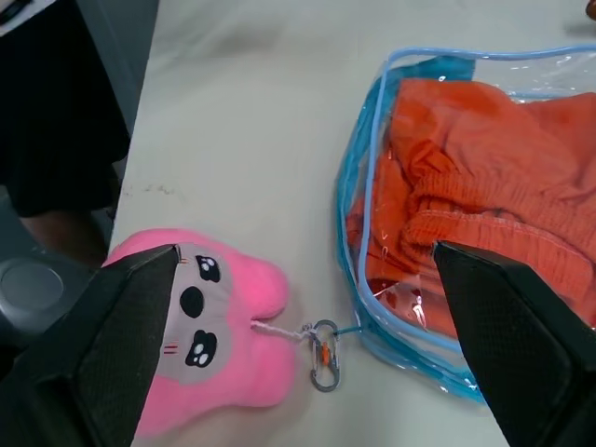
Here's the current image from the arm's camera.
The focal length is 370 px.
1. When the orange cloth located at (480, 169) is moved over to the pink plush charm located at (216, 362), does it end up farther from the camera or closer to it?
closer
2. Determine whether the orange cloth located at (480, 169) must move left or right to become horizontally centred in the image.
left
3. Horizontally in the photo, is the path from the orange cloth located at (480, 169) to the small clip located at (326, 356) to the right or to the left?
left
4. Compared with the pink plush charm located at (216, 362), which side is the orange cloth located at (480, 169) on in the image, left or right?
right
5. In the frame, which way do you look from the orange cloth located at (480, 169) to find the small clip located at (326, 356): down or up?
down
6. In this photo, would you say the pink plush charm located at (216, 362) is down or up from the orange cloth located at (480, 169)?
down
